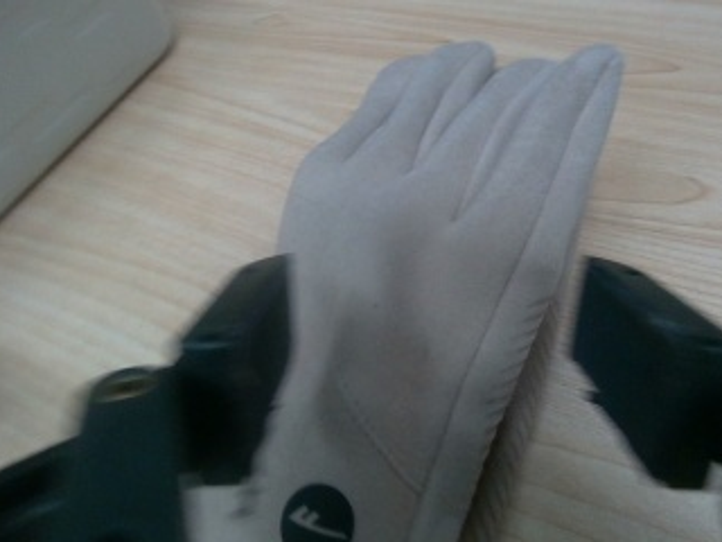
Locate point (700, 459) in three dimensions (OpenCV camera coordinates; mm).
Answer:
(47, 26, 66)

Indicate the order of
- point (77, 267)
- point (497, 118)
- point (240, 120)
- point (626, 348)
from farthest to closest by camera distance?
point (240, 120)
point (77, 267)
point (497, 118)
point (626, 348)

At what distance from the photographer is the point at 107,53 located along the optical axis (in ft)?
0.77

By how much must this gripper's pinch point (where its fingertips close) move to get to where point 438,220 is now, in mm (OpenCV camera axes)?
(5, -21, 6)

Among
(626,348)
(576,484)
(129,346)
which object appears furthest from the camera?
(129,346)

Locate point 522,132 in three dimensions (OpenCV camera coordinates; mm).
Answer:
(45, -39, 134)

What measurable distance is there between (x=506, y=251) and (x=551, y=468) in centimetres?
6.1

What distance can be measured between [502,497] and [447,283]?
0.202ft

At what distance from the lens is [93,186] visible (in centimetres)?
22.0

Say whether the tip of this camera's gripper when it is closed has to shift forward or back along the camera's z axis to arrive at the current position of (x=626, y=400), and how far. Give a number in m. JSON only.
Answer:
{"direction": "back", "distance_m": 0.038}

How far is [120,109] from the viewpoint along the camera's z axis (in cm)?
24.7

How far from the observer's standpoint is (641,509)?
116mm

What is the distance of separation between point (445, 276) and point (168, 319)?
0.11m

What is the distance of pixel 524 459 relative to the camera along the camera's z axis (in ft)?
0.42

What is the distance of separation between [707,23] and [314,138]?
176mm

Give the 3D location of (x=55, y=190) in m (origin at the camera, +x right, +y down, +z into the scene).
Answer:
(-0.135, -0.036, 0.223)

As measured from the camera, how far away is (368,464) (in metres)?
0.09

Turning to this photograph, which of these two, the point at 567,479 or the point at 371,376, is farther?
the point at 567,479

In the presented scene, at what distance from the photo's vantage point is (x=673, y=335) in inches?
2.61

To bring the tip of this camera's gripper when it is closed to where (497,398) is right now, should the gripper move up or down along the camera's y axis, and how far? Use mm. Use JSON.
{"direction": "down", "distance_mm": 18}

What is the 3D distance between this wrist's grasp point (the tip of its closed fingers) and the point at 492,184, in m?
0.04

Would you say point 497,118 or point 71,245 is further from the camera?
point 71,245

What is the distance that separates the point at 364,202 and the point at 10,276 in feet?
0.52

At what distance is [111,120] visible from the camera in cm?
24.3

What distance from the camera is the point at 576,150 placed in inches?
4.65

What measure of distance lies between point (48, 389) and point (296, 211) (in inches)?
4.30
